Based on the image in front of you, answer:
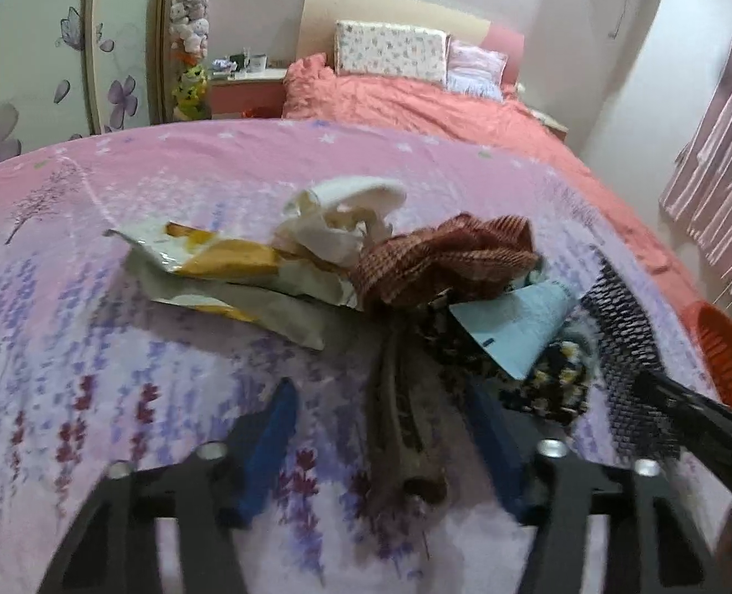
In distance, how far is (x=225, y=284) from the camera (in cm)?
15.6

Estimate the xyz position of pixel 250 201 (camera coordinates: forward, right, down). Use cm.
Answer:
(22.8, -8.3, -6.8)

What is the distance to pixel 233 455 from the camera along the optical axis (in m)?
0.072

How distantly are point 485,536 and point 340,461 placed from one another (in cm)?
6.8

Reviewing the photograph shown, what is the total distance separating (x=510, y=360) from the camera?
11.3 centimetres

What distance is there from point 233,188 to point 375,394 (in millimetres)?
187

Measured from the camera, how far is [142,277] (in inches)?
6.29

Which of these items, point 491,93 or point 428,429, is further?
point 491,93

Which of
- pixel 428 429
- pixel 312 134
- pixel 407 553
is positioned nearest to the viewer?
pixel 407 553

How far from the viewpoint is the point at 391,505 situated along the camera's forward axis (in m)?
0.114

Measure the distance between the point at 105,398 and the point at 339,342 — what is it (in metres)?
0.118

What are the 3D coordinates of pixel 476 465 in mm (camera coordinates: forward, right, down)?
(129, 47, 73)

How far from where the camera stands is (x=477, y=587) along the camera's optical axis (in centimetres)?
9.1

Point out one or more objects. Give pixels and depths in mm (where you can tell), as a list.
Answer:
- brown strip (397, 423): 115 mm
- yellow-and-white wrapper (231, 268): 150 mm
- red-brown scrunchie (441, 262)
- light blue tube (519, 323): 128 mm

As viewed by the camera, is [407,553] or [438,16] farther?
[438,16]

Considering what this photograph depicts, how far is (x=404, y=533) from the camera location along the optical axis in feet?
0.349

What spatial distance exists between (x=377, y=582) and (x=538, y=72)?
2819 mm

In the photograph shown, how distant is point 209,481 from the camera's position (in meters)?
0.062
